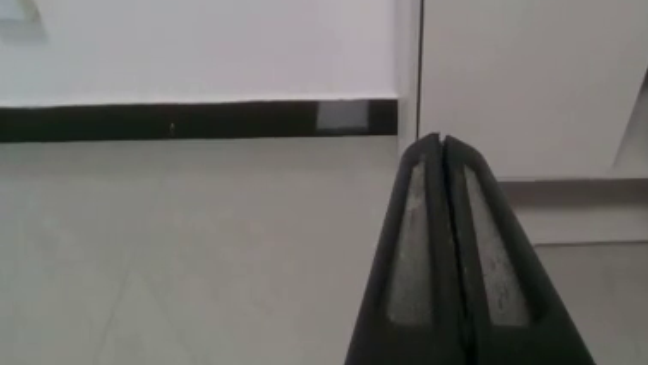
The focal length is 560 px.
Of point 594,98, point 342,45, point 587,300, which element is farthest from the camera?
point 342,45

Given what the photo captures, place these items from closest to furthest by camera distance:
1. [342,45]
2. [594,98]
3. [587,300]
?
[594,98], [587,300], [342,45]

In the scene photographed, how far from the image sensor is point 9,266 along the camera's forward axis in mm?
729

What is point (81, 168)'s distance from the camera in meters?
0.84

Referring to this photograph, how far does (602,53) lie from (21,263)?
0.70m

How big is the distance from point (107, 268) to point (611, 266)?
2.024 ft

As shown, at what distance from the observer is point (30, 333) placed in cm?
66.0

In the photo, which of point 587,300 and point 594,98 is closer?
point 594,98

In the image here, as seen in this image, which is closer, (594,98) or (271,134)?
(594,98)

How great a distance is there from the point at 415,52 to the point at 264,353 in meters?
0.35

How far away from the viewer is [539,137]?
1.817 feet

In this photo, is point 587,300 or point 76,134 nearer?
point 587,300

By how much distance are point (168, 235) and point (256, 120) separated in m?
0.21

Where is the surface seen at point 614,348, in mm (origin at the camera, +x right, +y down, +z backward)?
(318, 183, -581)

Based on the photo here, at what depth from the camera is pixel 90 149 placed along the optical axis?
864mm

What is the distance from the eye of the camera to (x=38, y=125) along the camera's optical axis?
33.99 inches

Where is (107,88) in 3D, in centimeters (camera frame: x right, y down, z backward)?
(-30.2, -13.2, -82.5)

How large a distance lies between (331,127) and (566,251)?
376mm

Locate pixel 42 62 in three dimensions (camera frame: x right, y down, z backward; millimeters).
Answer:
(-379, -163, -805)

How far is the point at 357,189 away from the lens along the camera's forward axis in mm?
770

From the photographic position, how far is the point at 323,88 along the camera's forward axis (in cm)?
80.5

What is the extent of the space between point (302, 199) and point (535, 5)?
0.41m

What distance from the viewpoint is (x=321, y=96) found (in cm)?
81.0
